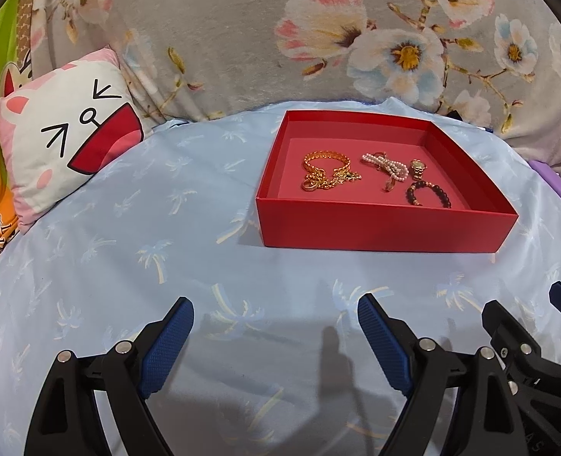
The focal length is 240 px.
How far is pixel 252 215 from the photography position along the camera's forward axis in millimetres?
230

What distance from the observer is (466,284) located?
14.7cm

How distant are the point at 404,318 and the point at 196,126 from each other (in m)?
0.457

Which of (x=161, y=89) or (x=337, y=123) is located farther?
(x=161, y=89)

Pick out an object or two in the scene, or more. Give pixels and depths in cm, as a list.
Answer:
- blue bedsheet (128,228): 22.7 cm

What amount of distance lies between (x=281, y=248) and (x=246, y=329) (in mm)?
75

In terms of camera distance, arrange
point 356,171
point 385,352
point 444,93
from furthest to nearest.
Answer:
point 444,93
point 356,171
point 385,352

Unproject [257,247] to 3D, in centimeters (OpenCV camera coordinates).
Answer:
(-1.9, 1.7, 19.6)

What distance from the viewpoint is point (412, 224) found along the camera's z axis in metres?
0.159

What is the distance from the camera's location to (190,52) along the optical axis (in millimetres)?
365

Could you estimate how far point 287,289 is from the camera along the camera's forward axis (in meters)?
0.163

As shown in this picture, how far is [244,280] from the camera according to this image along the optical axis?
172 mm

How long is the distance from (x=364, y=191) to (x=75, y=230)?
375 millimetres

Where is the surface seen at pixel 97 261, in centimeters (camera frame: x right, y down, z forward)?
(-19.1, 3.5, 18.9)

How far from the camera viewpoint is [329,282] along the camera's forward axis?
16.6 cm

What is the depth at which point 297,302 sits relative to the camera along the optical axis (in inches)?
6.12

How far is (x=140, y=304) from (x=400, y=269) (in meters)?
0.209

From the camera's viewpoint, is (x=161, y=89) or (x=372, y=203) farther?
(x=161, y=89)
